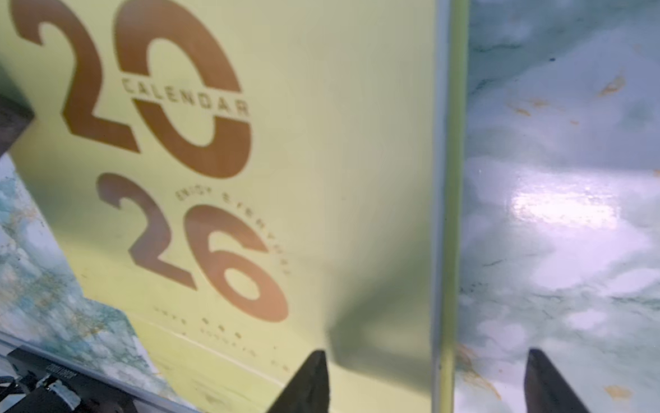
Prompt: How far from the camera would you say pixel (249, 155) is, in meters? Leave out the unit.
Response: 0.094

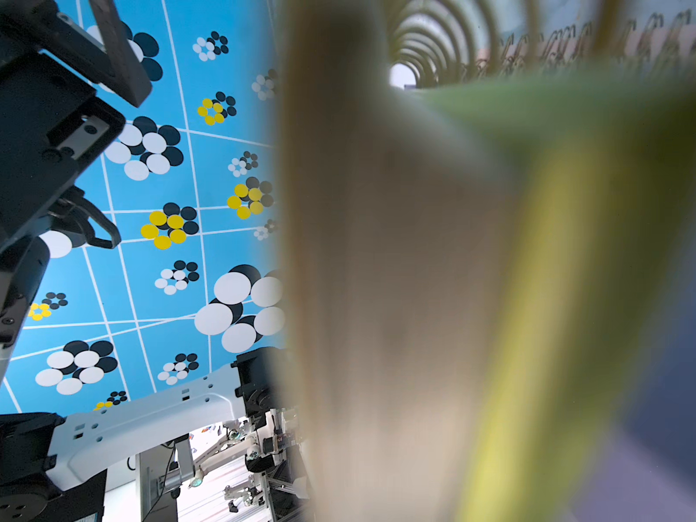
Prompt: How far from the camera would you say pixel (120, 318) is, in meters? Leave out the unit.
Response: 0.674

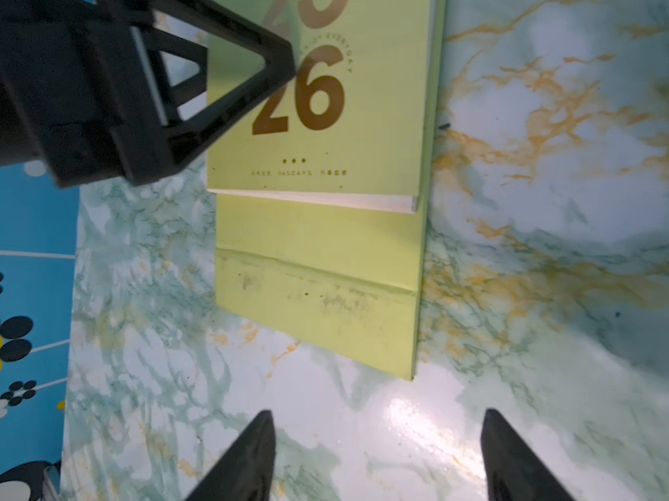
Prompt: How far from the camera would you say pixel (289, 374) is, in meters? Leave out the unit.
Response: 0.202

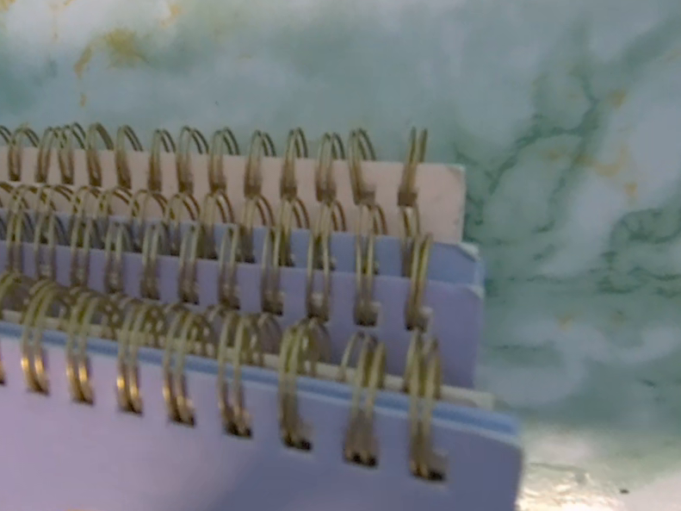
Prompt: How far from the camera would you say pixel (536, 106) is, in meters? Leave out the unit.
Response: 0.124

